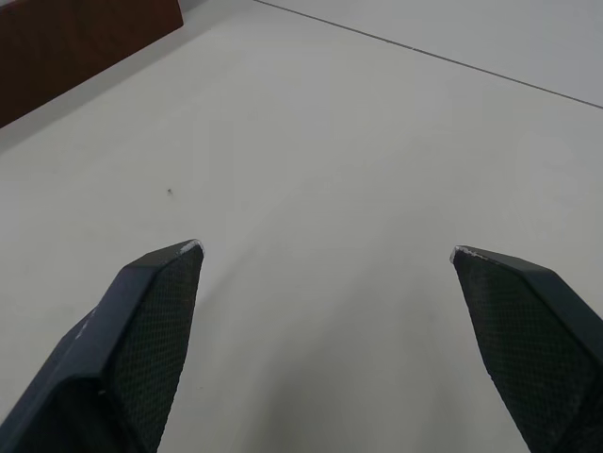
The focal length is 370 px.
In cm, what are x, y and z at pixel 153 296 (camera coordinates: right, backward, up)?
(-2.7, -6.8, -1.3)

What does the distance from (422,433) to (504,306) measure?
0.05 m

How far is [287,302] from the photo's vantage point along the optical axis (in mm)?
136

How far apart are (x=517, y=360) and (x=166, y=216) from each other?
0.14 metres

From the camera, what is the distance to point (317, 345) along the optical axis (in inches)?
4.96

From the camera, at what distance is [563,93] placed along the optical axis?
0.686 feet

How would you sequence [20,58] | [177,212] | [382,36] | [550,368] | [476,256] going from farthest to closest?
[382,36], [20,58], [177,212], [476,256], [550,368]

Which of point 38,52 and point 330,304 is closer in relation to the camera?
point 330,304

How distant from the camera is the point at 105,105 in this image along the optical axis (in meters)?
0.21

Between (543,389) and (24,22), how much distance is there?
26.6 cm

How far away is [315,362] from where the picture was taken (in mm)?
122

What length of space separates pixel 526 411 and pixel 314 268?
0.283ft

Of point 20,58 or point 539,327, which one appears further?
point 20,58

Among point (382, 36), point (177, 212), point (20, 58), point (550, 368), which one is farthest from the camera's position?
point (382, 36)

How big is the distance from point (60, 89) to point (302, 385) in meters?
0.22

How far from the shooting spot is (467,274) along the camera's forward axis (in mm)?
95

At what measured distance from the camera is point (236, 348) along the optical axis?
123mm

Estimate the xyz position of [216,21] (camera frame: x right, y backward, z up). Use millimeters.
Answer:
(-61, -271, 154)

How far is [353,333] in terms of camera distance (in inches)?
5.02

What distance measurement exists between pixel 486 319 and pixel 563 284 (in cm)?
2.0

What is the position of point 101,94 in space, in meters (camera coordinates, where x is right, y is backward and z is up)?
(-0.119, -0.220, 0.081)

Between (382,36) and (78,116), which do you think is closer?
(78,116)

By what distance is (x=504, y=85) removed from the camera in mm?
210
